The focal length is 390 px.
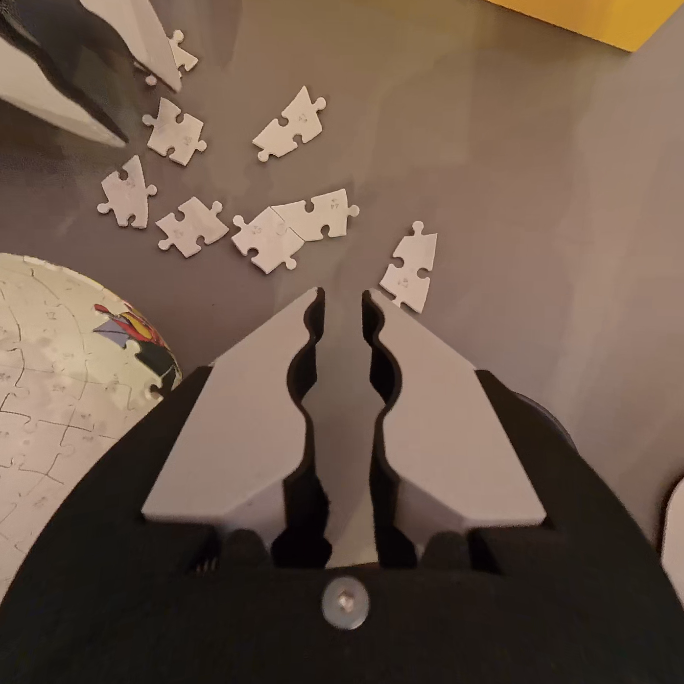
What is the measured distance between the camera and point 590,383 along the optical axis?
18.8 centimetres

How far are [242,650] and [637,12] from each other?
0.865ft

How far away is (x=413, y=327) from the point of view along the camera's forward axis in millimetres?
111

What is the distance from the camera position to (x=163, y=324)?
213mm

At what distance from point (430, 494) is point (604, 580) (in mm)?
26

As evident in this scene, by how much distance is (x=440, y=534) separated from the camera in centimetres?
6.1

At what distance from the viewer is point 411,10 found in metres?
0.206

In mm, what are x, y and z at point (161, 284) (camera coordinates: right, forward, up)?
(-98, 214, 31)

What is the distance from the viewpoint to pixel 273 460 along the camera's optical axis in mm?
73

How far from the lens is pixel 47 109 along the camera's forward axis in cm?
17.1

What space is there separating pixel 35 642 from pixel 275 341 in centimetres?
6.9

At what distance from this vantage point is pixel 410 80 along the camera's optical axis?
0.204 meters

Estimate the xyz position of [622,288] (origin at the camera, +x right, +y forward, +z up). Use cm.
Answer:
(13.5, 18.9, 2.6)

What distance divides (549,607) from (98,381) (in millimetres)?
222

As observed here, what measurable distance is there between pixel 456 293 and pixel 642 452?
113 mm

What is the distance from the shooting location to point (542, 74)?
19.7 centimetres

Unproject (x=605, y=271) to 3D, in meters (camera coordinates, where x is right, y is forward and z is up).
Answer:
(0.128, 0.190, 0.034)
